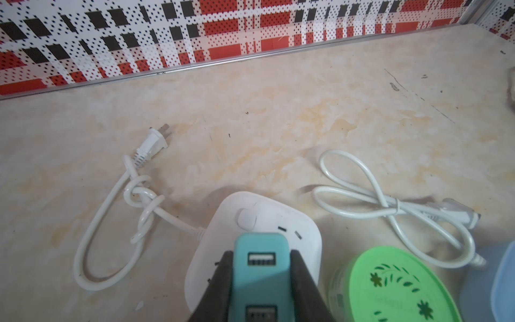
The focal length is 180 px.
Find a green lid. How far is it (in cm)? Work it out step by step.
Position in the image: (394, 290)
Edges: (343, 284), (442, 284)
Size in pixels = 442 - 343 = 99 px
Physical size ≈ 6.8 cm
Distance from the camera = focal length * physical size / size in pixels = 180 * 6.8 / 99 = 12.4 cm
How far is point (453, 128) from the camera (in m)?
0.27
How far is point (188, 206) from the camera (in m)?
0.20
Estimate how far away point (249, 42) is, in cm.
39.5
